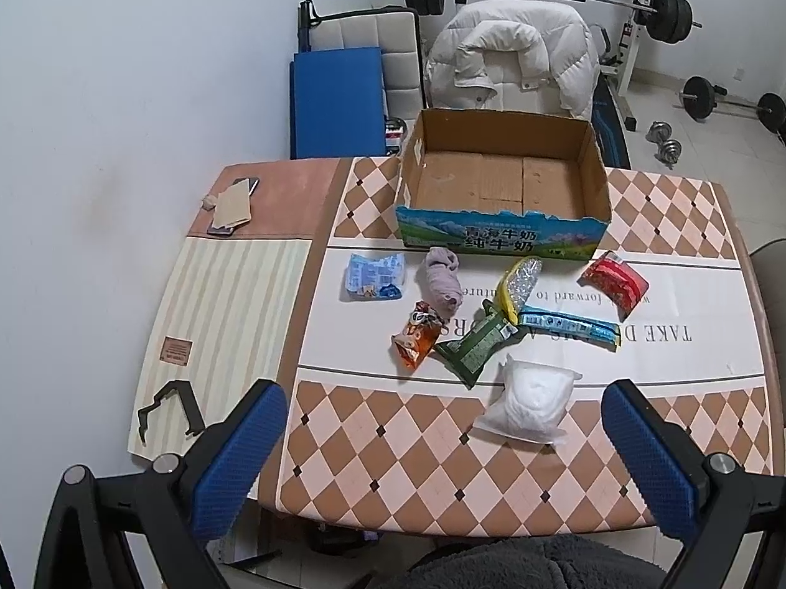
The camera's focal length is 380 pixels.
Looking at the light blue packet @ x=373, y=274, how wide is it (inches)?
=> approximately 2.7 inches
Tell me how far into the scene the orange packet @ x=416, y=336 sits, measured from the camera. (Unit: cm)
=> approximately 56.0 centimeters
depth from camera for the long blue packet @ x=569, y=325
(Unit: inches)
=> approximately 22.6 inches
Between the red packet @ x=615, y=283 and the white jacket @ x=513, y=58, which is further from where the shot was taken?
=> the white jacket
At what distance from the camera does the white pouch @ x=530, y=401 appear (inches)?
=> approximately 18.9 inches
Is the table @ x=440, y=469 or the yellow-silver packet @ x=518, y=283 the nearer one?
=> the table
